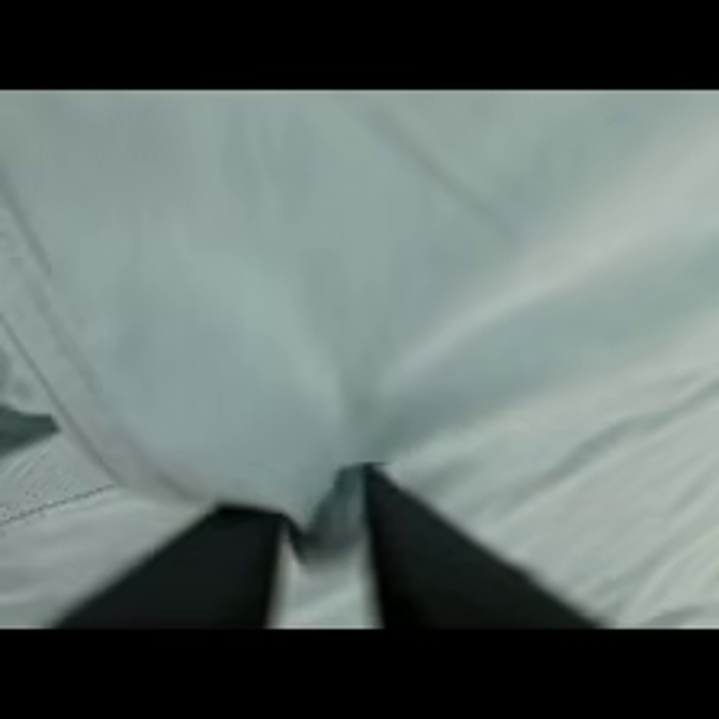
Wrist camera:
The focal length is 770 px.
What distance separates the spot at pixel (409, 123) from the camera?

19.9 cm

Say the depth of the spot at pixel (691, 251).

25.3 cm

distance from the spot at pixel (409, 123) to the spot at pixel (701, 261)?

12.1 cm

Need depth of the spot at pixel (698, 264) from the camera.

25.6 cm

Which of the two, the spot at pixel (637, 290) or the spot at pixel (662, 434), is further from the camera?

the spot at pixel (662, 434)

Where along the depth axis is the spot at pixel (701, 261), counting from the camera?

25.6 cm

